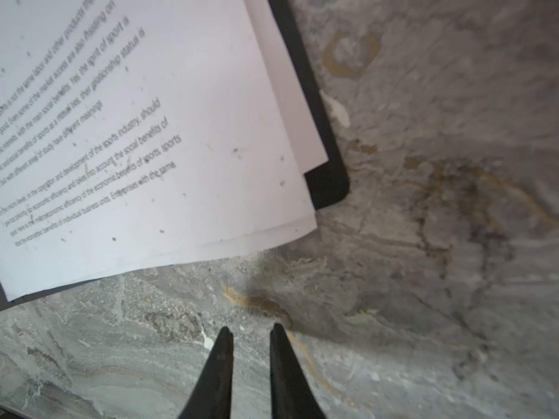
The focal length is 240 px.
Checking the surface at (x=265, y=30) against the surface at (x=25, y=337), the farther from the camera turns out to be the surface at (x=25, y=337).
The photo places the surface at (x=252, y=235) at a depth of 9.0 cm.
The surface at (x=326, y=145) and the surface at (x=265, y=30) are 3.5 cm apart.
